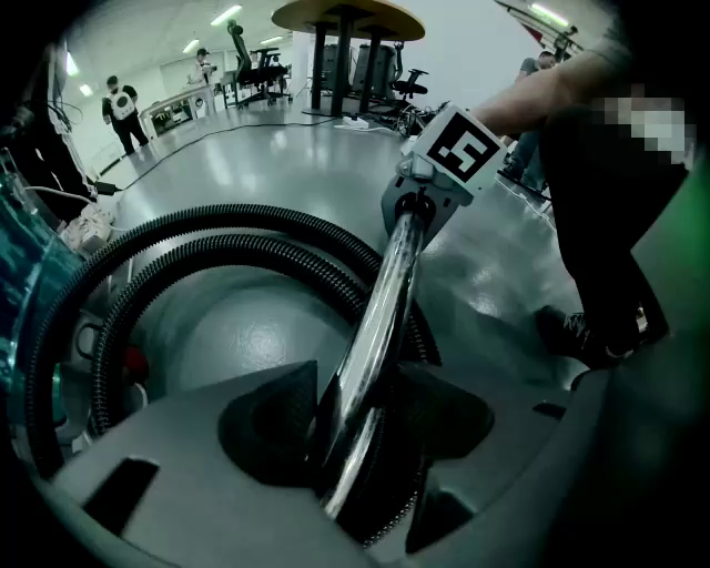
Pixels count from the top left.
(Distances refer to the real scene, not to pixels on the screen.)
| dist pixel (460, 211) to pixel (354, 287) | 16.6 inches |
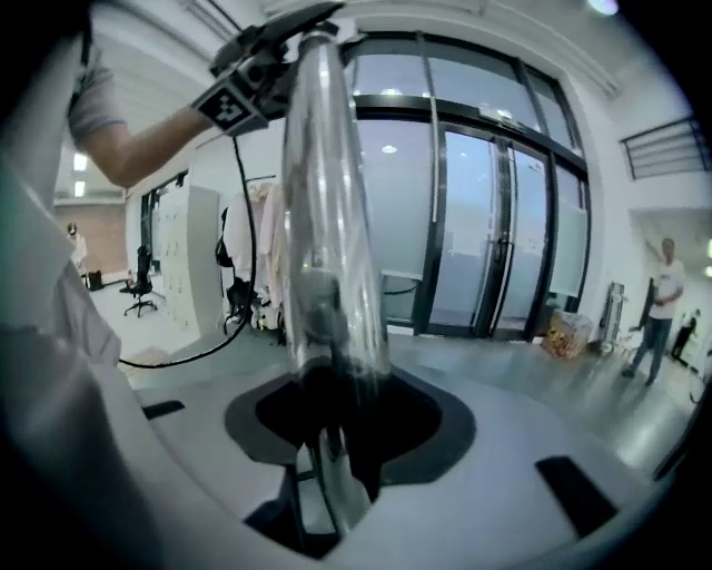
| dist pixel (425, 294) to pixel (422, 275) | 8.6 inches |
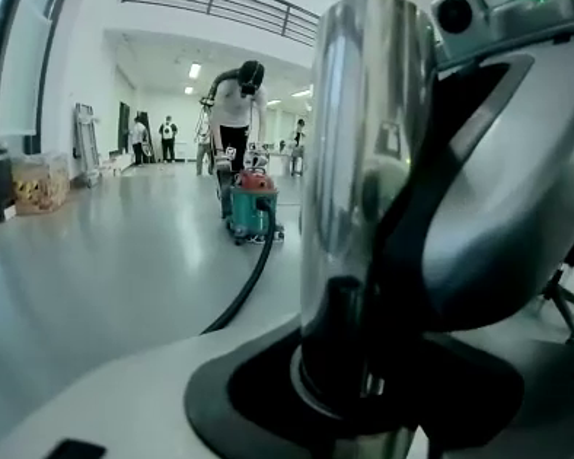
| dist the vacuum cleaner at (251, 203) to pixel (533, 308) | 71.9 inches |
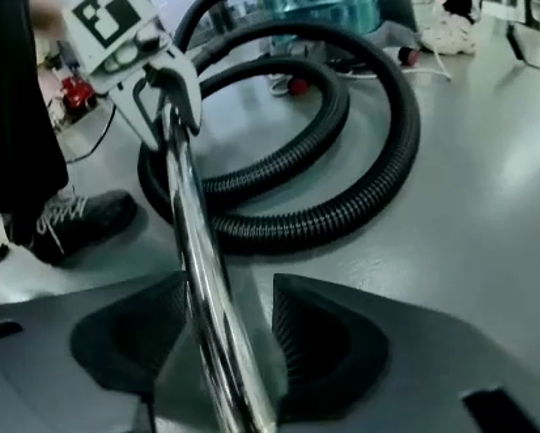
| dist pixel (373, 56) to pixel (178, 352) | 19.2 inches |
